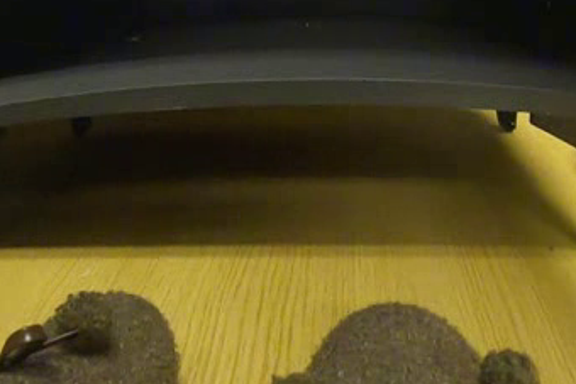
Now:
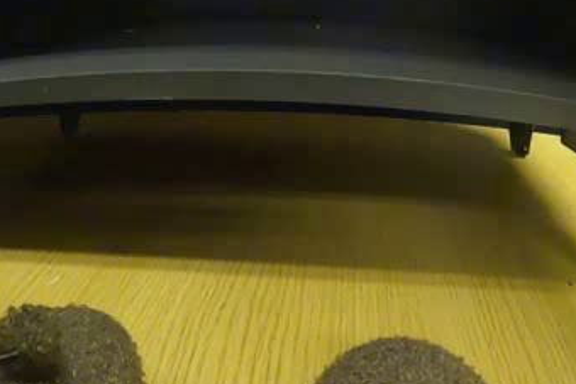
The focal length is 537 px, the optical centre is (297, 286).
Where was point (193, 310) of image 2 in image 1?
[213, 290]
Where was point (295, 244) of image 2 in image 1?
[300, 226]
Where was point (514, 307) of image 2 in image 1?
[498, 273]
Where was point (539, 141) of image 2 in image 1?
[521, 117]
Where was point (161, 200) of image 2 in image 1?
[175, 193]
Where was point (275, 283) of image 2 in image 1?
[284, 262]
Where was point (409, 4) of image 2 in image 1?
out of view
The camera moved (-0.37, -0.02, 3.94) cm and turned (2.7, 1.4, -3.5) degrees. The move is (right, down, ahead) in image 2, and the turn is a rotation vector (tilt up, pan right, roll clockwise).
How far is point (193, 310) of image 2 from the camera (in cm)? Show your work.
Match in image 1: (213, 290)
Lens distortion: small
Corrected for the turn = (213, 290) rotated by (-2.7, -1.4, 3.5) degrees = (199, 310)
Disparity in x = 199 - 193 = 6 px, too small to triangulate
Depth ~ 27.4 cm
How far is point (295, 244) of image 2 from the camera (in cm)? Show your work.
Match in image 1: (300, 226)
Lens distortion: too large to triangulate
Depth ~ 33.5 cm
